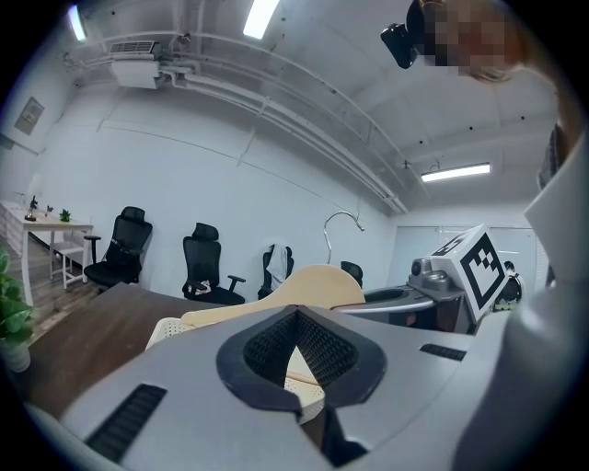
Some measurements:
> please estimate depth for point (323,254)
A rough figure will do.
2.4 m.
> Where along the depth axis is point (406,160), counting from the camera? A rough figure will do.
1.7 m.
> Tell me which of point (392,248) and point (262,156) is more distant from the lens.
Point (392,248).
